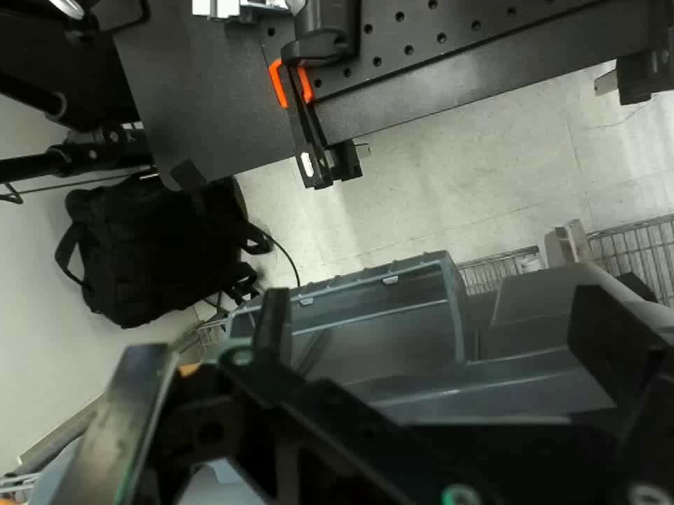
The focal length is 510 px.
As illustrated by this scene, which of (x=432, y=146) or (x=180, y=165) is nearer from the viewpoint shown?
(x=180, y=165)

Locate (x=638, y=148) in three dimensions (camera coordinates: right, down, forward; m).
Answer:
(0.602, -0.209, 1.025)

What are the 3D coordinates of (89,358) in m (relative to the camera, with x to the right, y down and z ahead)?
(-0.479, 0.206, 1.001)

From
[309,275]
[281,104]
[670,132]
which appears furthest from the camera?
[309,275]

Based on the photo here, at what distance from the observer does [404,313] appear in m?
0.282

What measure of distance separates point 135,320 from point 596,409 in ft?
3.171

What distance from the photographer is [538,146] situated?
107.4cm

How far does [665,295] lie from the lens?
1.011 m

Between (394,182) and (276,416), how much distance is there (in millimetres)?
1097

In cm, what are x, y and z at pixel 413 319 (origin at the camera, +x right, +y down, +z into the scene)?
(4.2, 3.7, 28.1)

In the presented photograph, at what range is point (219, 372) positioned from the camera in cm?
11.3

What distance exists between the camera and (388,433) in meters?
0.082

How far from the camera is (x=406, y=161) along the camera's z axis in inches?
45.24

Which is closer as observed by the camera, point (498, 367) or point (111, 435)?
point (111, 435)

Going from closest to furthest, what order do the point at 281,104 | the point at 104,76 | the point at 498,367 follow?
the point at 498,367, the point at 281,104, the point at 104,76

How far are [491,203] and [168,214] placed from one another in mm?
680

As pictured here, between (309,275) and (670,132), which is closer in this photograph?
(670,132)

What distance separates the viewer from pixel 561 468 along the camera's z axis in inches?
3.23

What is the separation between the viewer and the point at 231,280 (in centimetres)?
119.3

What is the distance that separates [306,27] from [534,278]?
9.85 inches

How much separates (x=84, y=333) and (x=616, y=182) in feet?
3.610

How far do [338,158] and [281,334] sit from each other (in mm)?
367

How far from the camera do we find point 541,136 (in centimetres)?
106.8
